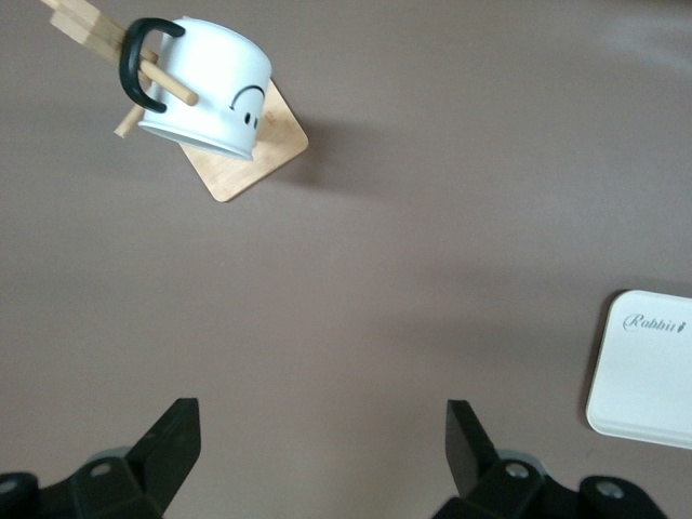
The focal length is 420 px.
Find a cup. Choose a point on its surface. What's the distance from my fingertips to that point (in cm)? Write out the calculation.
Where the fingertips would meet: at (323, 422), depth ≈ 16.4 cm
Cup: at (208, 56), depth ≈ 31.1 cm
Ahead = object depth - fingertip depth = 31.1 - 16.4 = 14.7 cm
Right of the fingertips ≈ -9.5 cm
Down from the fingertips ≈ -21.7 cm
Total distance = √(ahead² + right² + down²) = √(14.7² + (-9.5)² + (-21.7)²) = 27.9 cm
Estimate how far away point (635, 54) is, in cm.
57.1
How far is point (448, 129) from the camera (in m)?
0.592
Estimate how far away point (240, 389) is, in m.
0.645
